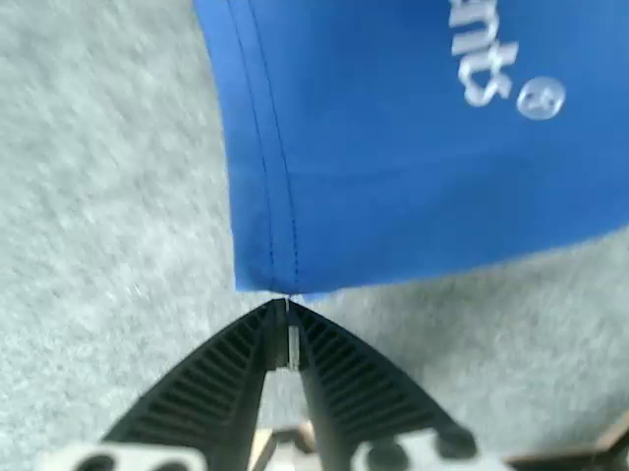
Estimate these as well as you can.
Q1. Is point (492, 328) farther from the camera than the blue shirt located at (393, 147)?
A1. yes

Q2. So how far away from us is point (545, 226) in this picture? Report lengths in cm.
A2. It's about 17.4 cm away.

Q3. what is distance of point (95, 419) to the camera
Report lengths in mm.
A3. 244 mm, roughly.

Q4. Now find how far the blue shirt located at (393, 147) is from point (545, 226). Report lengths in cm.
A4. Roughly 6.9 cm.

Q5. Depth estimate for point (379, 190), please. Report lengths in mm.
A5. About 168 mm from the camera.

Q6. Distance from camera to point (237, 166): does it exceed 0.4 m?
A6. no

